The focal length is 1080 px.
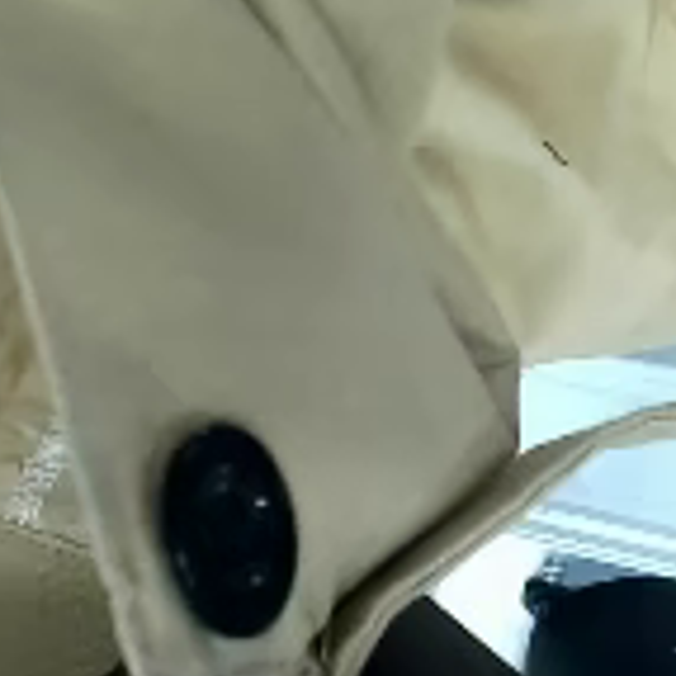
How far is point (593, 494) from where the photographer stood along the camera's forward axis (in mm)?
410

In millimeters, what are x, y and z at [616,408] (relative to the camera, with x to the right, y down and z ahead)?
(99, 25, 388)

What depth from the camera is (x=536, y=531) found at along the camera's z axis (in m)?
0.419

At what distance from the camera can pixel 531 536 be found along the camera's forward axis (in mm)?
420

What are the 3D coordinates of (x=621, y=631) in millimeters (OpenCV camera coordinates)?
(105, 109, 397)

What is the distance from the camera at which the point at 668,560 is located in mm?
407

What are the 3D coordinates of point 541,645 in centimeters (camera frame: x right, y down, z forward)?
(8.1, 12.3, 42.6)

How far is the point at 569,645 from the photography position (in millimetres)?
407

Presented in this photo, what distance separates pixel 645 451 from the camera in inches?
15.51

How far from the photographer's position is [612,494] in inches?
16.07

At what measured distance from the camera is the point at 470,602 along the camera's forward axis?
445 millimetres

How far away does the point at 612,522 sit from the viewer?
0.412 metres
